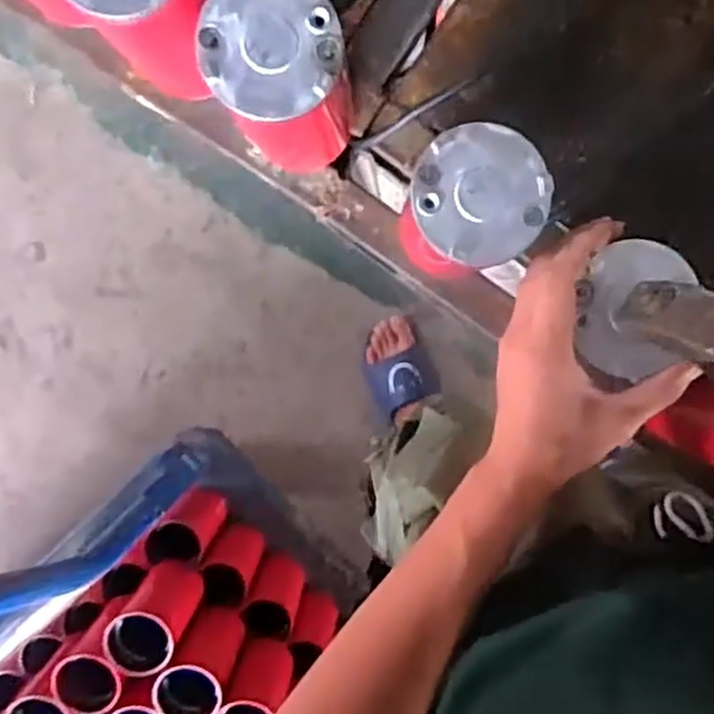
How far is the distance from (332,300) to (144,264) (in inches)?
13.57

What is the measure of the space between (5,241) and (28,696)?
2.768ft

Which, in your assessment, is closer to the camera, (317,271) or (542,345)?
(542,345)

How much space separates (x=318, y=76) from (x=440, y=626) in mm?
305

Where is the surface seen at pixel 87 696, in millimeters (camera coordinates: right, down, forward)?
(-314, 401, 911)

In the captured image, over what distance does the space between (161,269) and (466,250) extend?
110.4cm

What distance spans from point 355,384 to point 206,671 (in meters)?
0.650

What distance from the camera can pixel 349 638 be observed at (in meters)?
0.416

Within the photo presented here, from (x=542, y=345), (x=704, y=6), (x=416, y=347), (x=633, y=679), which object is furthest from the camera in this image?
(x=416, y=347)

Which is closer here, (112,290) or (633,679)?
(633,679)

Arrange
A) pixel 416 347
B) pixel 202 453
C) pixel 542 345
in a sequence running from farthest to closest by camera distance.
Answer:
pixel 416 347
pixel 202 453
pixel 542 345

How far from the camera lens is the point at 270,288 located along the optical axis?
1.418 metres

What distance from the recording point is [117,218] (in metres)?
1.416

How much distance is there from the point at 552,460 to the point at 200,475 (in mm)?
806

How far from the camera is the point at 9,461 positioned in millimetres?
1501

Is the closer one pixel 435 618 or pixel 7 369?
pixel 435 618

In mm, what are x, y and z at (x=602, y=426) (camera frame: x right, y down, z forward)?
(138, 40, 416)

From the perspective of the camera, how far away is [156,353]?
1.470m

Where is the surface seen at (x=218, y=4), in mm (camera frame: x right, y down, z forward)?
(-70, -181, 408)

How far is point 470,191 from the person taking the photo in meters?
0.412

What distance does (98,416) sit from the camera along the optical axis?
1496mm

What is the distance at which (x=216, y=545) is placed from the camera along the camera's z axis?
1103 millimetres

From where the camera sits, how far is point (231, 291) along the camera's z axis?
4.697ft
